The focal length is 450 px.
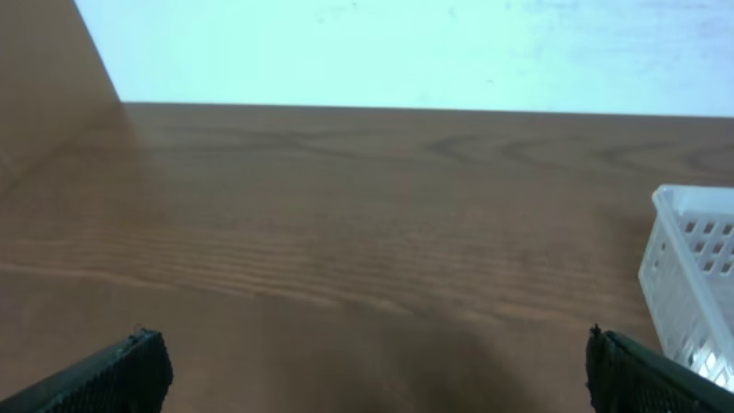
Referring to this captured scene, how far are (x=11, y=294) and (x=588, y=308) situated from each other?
518 millimetres

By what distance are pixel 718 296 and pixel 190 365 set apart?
42.6cm

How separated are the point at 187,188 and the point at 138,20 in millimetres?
278

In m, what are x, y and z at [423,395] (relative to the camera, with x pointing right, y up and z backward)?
(0.040, -0.134, -0.321)

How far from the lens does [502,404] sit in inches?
12.25

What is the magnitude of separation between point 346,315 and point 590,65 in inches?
16.65

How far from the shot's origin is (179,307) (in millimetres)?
397

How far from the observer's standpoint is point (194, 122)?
25.65 inches

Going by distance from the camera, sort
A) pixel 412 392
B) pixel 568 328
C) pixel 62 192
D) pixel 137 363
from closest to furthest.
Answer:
pixel 137 363, pixel 412 392, pixel 568 328, pixel 62 192

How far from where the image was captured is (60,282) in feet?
1.416

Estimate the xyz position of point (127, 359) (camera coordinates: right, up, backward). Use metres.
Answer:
(-0.044, -0.028, -0.084)

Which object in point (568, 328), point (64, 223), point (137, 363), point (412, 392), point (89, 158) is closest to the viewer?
point (137, 363)

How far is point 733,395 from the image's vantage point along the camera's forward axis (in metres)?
0.064

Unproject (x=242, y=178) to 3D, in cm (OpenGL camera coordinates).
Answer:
(-14.8, 3.3, -53.7)

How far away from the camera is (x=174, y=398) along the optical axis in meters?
0.333

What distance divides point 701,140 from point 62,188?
77.5 cm

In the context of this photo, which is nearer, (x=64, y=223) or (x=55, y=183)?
(x=64, y=223)

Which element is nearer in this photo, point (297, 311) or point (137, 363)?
point (137, 363)

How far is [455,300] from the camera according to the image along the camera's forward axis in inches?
14.98

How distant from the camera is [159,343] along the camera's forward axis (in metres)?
0.097

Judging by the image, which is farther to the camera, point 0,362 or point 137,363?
point 0,362

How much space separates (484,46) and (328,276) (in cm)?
34.6

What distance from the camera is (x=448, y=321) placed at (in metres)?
0.366
